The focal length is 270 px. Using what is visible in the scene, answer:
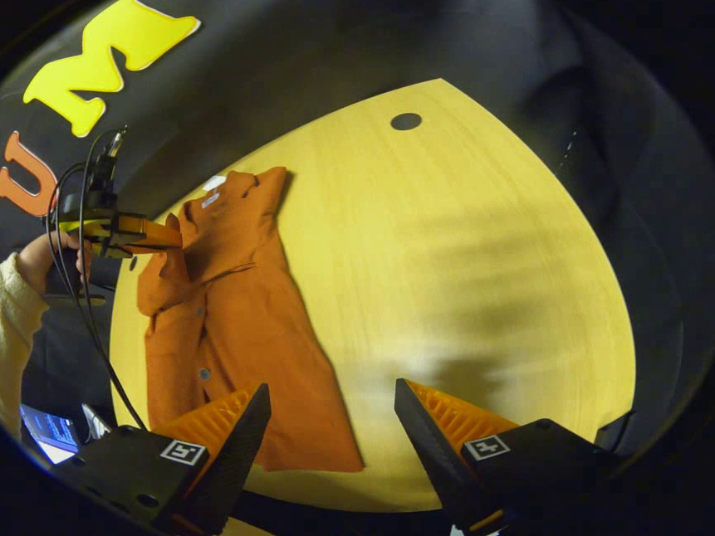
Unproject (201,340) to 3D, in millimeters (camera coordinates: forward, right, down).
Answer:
(363, -248, 134)

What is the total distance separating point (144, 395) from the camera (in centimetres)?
40.8

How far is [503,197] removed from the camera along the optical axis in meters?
0.290

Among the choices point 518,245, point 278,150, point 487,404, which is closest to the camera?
point 487,404

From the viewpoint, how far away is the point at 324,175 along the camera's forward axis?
422mm

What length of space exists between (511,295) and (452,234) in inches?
4.19

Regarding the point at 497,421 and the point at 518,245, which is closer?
the point at 497,421

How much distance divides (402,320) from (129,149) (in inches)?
24.38

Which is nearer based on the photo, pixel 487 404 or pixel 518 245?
pixel 487 404

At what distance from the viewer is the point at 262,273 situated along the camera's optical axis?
375mm

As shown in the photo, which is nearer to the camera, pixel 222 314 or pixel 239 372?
pixel 239 372

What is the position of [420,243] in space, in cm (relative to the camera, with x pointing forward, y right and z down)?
(31.1, 7.5, -3.3)

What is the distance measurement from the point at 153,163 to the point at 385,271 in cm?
56.6

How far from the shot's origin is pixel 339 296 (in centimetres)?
32.5

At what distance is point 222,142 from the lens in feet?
1.550

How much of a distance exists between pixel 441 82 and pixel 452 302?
0.525 meters

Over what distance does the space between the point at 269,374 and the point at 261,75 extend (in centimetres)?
54.6

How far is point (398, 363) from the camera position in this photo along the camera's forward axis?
0.267 m

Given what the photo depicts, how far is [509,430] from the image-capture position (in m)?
0.072

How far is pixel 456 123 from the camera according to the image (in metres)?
0.364

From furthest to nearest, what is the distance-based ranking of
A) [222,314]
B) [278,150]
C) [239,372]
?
[278,150] → [222,314] → [239,372]

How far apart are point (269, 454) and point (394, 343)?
233 mm

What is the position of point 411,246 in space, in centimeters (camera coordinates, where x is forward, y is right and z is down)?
(31.4, 6.5, -2.8)
